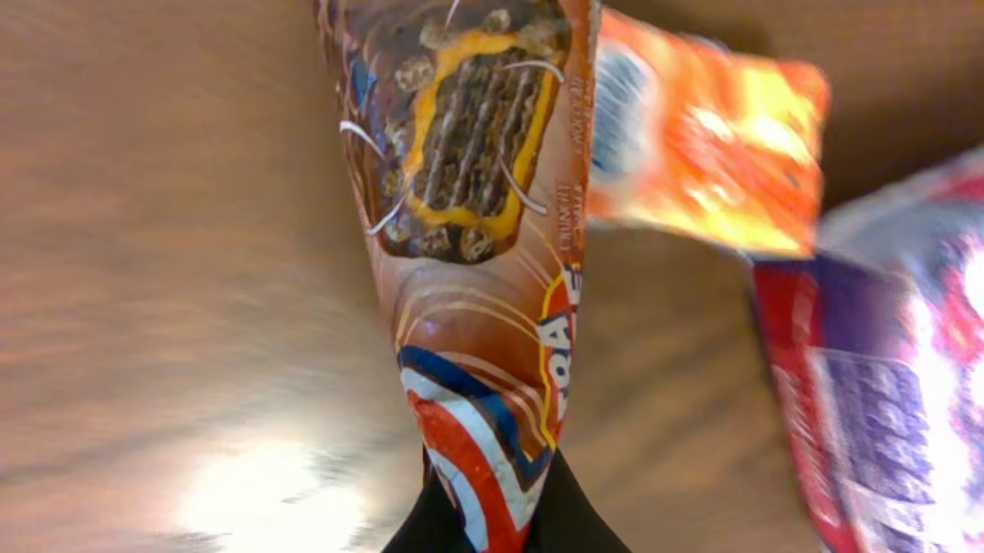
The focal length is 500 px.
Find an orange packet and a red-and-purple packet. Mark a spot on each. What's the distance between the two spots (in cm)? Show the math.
Orange packet: pixel (715, 140), depth ≈ 13.0 cm
Red-and-purple packet: pixel (877, 401), depth ≈ 13.1 cm
Gap in the image plane ≈ 8.1 cm
Depth gap = 13.1 − 13.0 = 0.1 cm
Straight-line distance = √(gap in the image plane² + depth gap²) = √(8.1² + 0.1²) = 8.1 cm
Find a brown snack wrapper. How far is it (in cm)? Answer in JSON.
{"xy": [478, 231], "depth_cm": 6.7}
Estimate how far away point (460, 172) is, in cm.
6.7
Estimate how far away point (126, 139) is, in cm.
13.3
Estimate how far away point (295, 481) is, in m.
0.147
